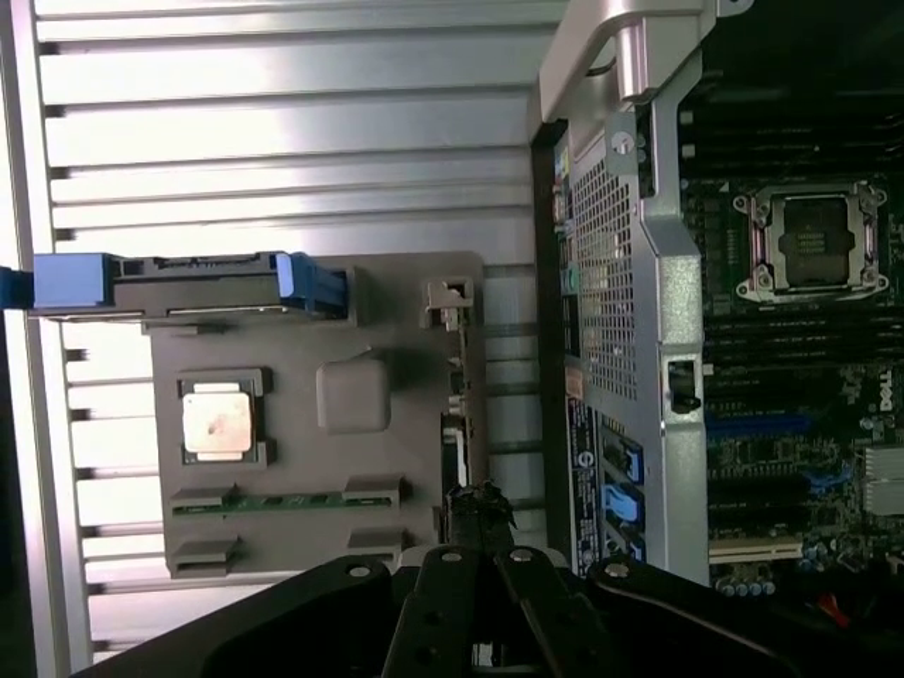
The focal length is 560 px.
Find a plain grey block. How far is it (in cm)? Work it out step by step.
Pixel: (353, 387)
Edge pixels: (353, 359), (353, 432)
Size in pixels = 432 − 359 = 73 px
True size ≈ 3.0 cm
Distance = focal length × true size / size in pixels = 560 × 3.0 / 73 = 23.0 cm
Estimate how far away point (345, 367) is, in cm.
22.8
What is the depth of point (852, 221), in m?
0.354
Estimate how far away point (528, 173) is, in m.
0.370
